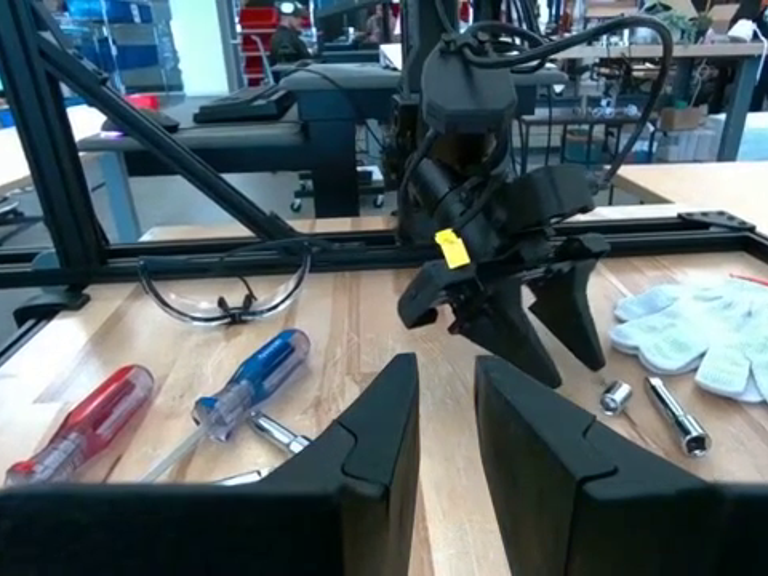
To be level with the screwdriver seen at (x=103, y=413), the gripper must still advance 17.2 cm.
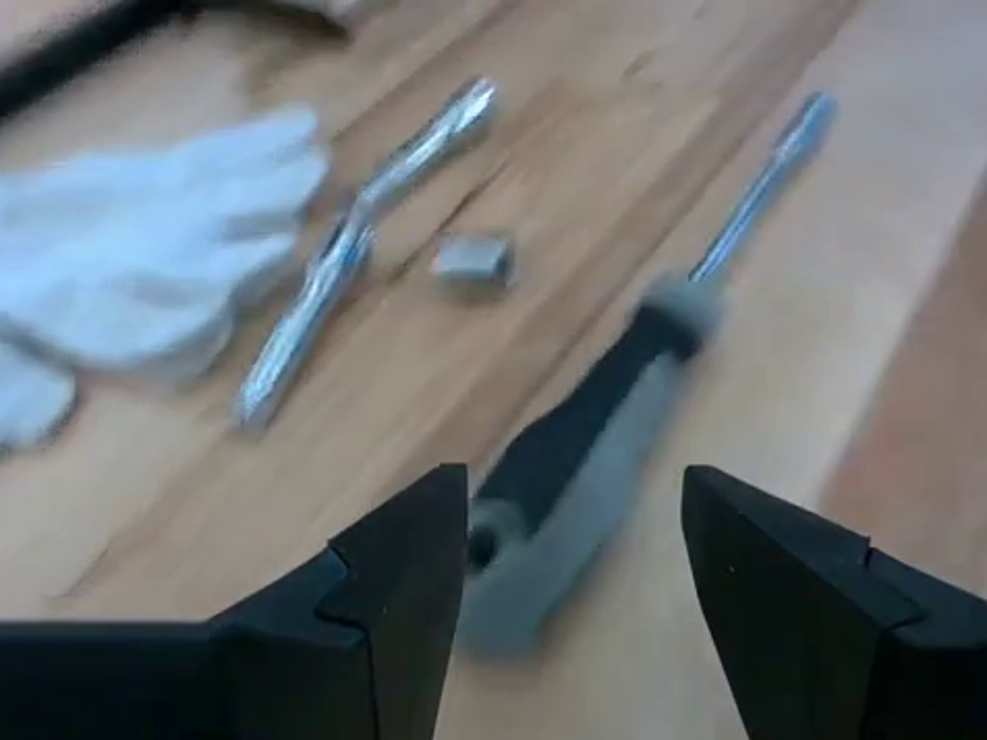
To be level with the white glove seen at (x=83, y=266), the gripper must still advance 12.9 cm.
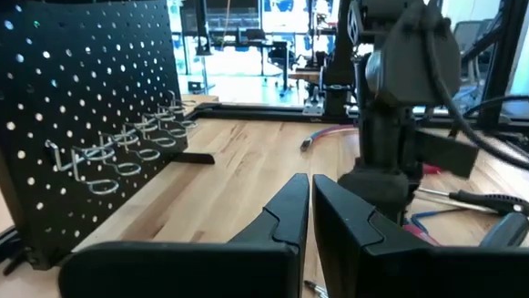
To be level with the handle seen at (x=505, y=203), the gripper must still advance 24.9 cm.
